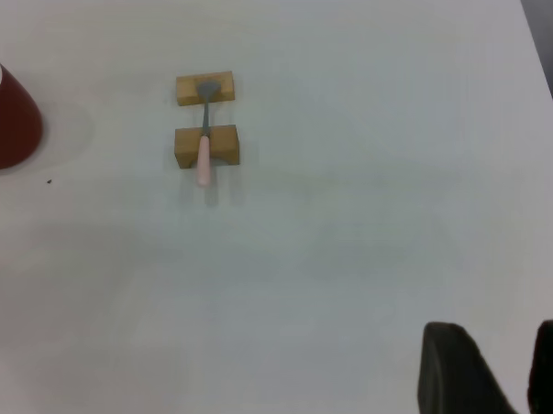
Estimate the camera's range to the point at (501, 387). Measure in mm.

Roughly 475 mm.

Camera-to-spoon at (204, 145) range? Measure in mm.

Roughly 571 mm.

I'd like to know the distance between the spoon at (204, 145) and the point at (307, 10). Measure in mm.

Roughly 254 mm.

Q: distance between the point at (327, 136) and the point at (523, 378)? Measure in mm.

Roughly 301 mm.

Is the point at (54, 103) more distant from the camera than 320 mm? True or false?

True.

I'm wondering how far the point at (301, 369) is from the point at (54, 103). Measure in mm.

Roughly 407 mm.

